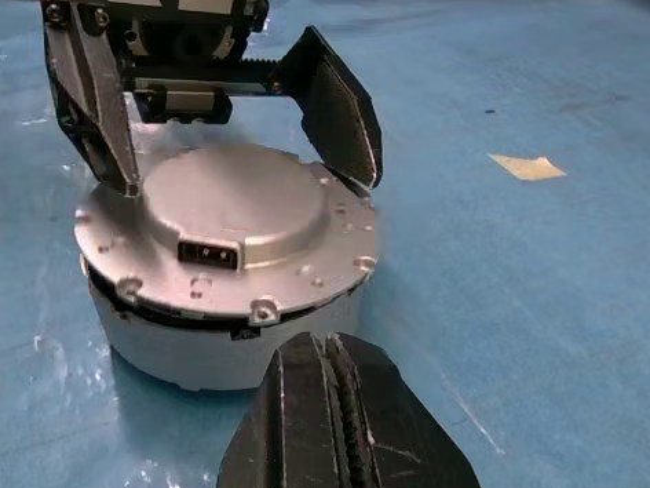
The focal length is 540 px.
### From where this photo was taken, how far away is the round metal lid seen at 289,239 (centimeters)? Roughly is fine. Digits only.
15

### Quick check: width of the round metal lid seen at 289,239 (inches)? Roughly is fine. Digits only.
3

